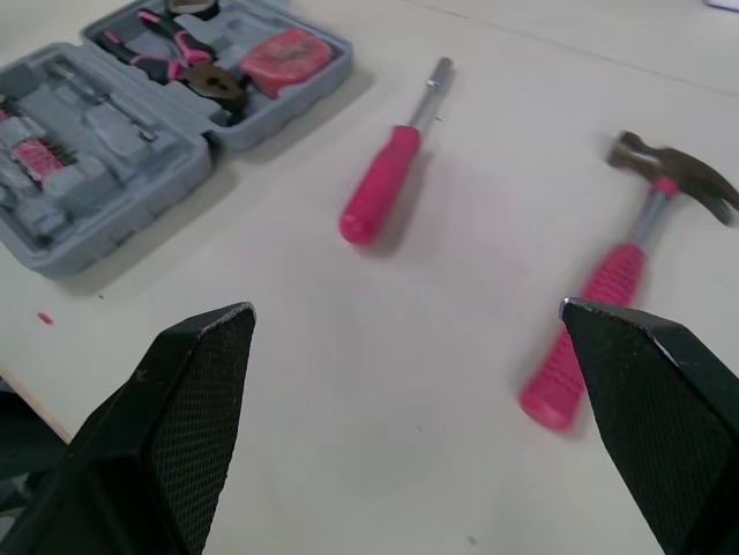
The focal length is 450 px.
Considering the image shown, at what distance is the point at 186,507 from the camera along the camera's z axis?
0.065 meters

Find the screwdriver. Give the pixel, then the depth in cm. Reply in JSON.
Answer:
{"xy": [387, 186], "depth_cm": 24.9}

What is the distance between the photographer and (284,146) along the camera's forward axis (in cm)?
29.0

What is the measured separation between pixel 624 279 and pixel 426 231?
99 mm

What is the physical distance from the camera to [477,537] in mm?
168

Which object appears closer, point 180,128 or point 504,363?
point 504,363

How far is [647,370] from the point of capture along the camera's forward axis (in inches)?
2.81

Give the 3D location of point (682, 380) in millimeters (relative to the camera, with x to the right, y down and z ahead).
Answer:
(44, 14, 64)

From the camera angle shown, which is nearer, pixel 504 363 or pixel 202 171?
pixel 504 363

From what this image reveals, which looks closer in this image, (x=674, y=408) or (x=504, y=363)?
(x=674, y=408)

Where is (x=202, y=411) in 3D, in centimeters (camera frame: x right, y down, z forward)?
(-2.6, 2.0, 7.1)

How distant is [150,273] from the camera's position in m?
0.248

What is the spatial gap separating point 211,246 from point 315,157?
8.4 centimetres

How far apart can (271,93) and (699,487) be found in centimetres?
30.4

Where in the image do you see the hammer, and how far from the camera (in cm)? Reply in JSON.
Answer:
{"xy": [631, 266], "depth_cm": 21.4}

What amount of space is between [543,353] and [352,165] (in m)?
0.153

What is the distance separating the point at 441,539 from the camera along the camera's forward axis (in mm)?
172

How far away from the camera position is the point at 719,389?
6.2cm

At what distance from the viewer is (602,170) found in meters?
0.258
